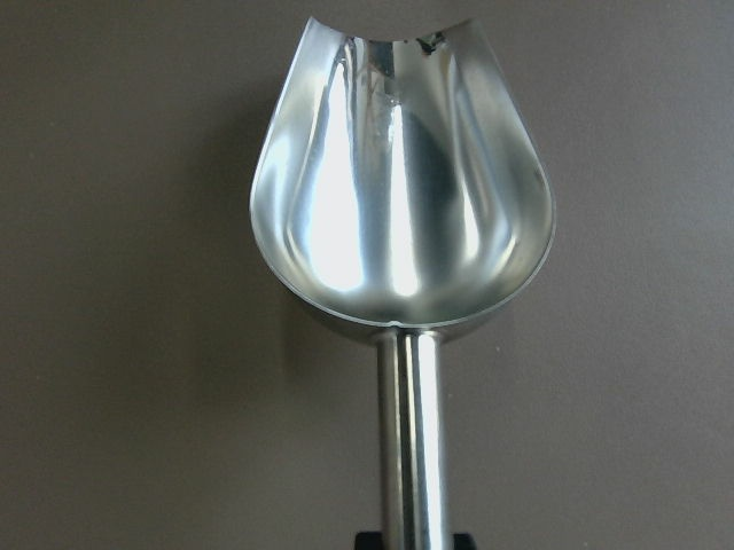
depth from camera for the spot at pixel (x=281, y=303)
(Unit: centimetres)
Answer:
23.0 cm or so.
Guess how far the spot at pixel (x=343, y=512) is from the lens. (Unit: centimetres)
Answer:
About 21.7 cm from the camera.
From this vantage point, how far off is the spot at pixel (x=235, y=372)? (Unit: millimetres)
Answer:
About 226 mm from the camera.
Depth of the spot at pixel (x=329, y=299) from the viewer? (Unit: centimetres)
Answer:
Approximately 14.8 cm.
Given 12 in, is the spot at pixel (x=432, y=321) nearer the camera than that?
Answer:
yes
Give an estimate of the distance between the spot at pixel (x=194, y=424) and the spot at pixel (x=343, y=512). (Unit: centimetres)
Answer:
7.2 cm or so.
